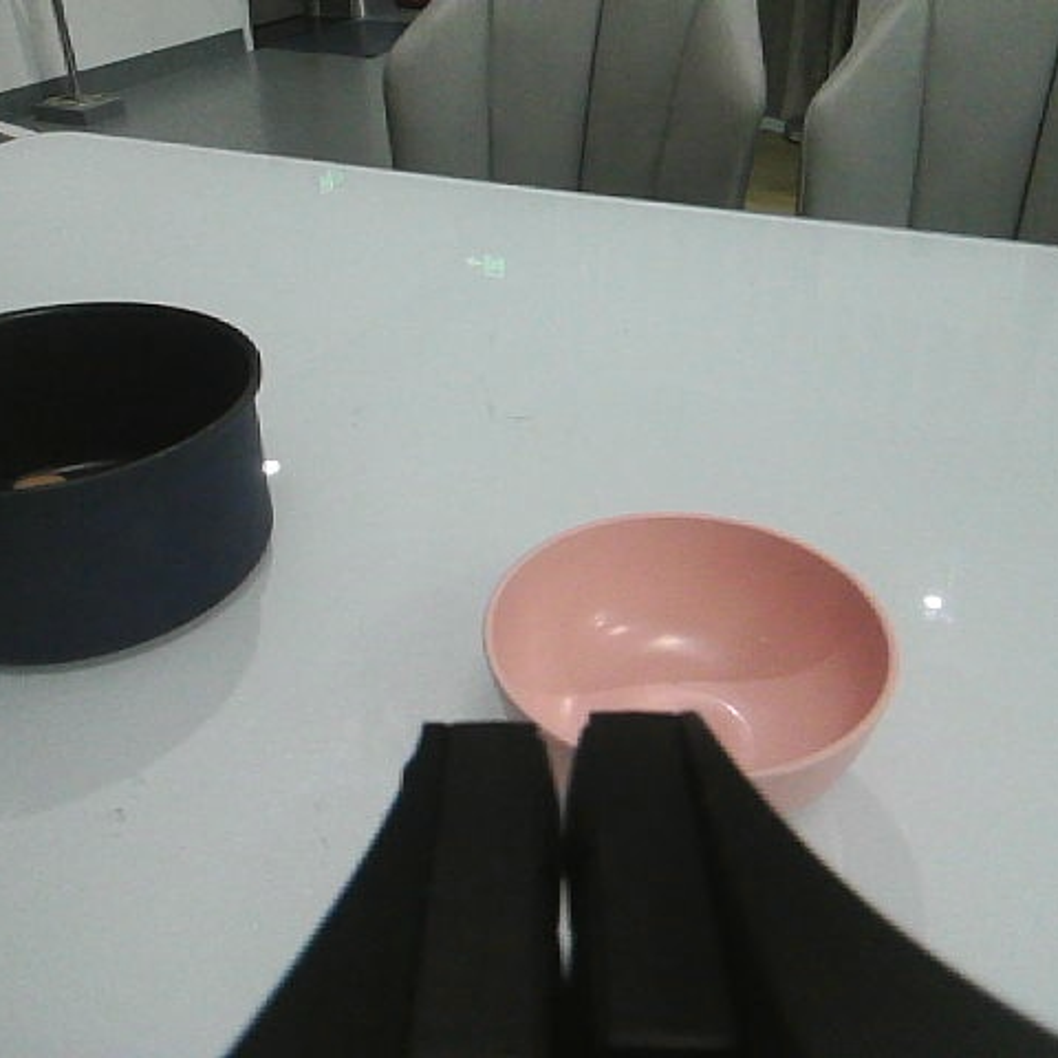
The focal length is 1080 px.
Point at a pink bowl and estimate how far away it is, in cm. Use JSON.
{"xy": [706, 616], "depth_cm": 41.3}
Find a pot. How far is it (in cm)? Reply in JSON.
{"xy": [54, 490], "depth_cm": 37.3}
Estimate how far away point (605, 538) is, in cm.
40.4
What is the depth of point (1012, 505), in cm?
51.7
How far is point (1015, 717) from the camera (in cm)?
39.9
